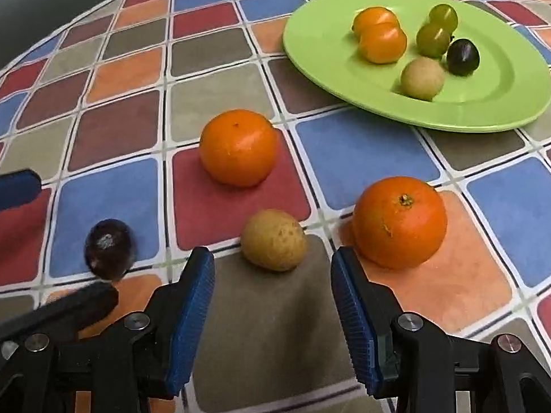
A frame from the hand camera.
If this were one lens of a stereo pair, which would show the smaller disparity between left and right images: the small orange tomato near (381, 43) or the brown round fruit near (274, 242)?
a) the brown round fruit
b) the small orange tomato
b) the small orange tomato
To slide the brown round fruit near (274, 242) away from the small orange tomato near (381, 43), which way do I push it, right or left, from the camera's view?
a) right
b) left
b) left
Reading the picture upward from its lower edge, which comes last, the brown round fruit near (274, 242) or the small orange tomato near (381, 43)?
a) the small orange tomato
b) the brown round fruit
a) the small orange tomato
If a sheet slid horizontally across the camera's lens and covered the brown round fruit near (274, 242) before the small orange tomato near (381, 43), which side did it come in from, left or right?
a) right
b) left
b) left
